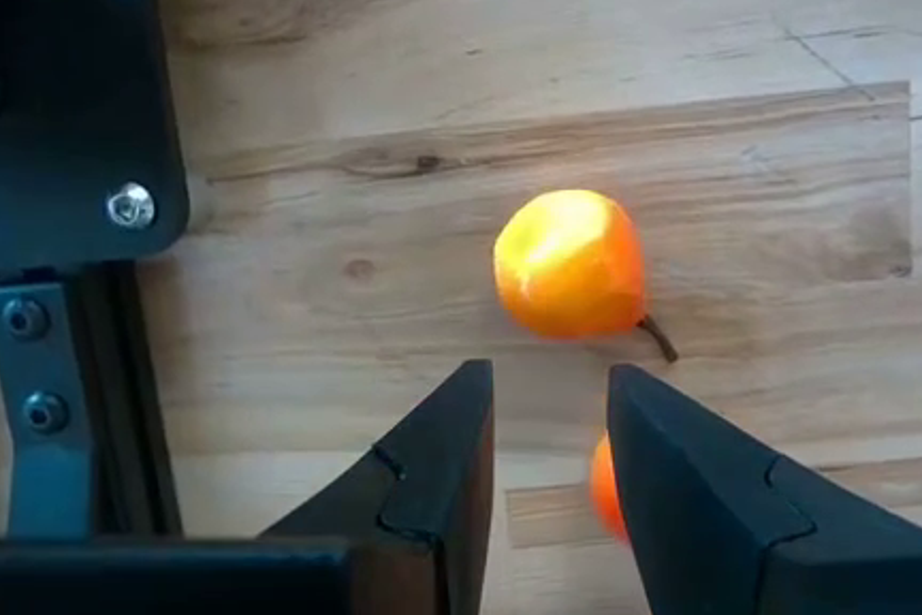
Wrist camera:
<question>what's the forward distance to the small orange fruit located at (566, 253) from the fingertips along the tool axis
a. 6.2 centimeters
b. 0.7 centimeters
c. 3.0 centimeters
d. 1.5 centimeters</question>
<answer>c</answer>
